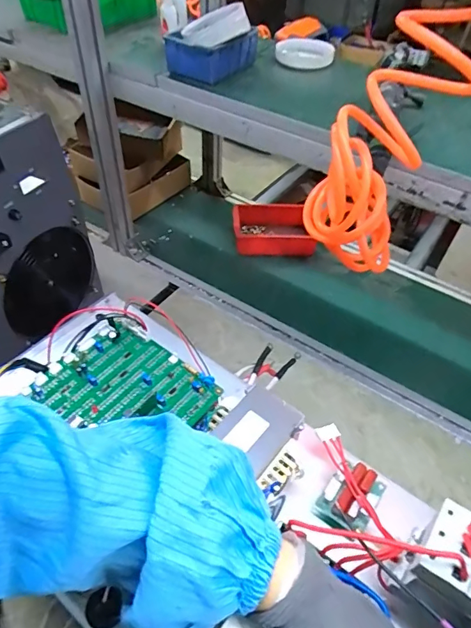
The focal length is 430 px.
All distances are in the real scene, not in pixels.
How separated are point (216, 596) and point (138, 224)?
92.5 centimetres

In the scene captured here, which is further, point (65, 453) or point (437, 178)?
point (437, 178)

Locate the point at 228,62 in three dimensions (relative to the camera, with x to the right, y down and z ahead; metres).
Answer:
(-0.011, -0.392, 0.680)

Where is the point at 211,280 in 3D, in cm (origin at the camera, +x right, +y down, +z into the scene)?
(-5.4, -7.4, 96.3)

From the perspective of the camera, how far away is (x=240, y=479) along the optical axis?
0.276 meters

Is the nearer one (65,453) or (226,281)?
(65,453)

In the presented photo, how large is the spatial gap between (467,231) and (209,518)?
1.024m

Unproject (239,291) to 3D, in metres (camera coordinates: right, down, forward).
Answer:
(0.008, -0.047, 0.931)

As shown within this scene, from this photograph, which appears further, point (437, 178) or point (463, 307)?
point (463, 307)

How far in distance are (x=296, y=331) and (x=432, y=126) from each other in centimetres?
43.0

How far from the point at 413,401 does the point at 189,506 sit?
622 millimetres

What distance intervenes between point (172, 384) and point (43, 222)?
0.385 m

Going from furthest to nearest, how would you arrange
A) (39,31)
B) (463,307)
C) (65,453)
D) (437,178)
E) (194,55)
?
1. (463,307)
2. (39,31)
3. (194,55)
4. (437,178)
5. (65,453)

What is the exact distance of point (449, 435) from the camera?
0.721 meters

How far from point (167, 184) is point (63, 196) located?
16.87 inches

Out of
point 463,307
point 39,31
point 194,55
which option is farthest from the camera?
point 463,307

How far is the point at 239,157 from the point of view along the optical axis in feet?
3.945

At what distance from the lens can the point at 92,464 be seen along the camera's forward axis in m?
0.243

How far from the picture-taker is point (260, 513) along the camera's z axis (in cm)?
27.8

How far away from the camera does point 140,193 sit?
1.056 m

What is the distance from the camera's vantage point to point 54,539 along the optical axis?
242 millimetres

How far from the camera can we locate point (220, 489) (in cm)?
26.0

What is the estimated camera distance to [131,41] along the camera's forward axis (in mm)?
743
